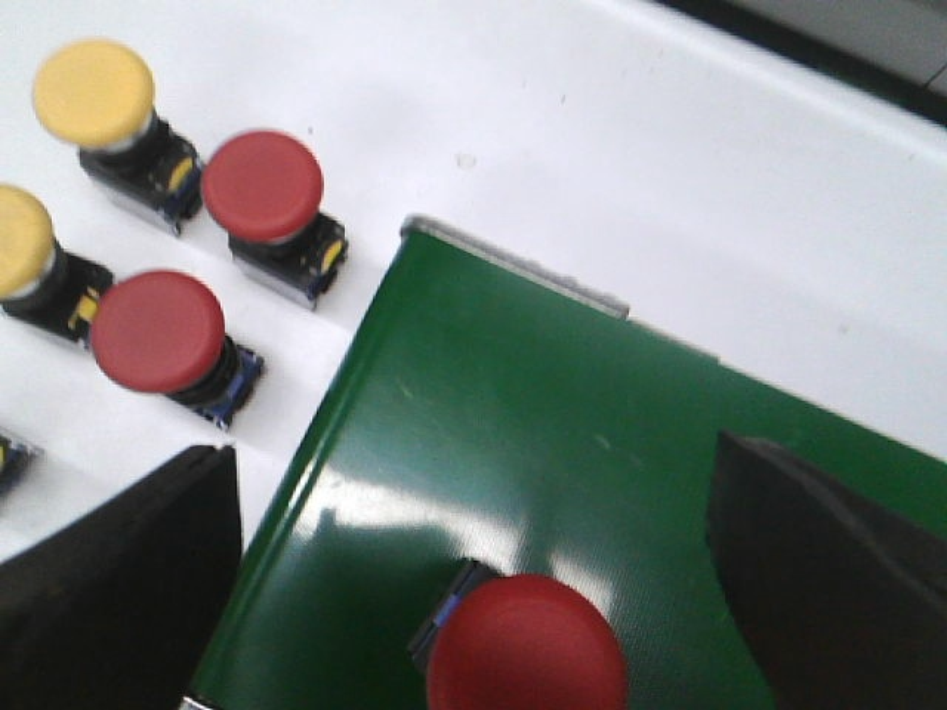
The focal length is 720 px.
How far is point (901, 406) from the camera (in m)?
0.309
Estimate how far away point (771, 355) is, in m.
0.312
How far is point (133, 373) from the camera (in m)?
0.215
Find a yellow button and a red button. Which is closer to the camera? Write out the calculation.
Yellow button: pixel (93, 89), depth ≈ 23.9 cm
Red button: pixel (524, 644), depth ≈ 13.7 cm
Depths: 13.7 < 23.9
Closer to the camera: red button
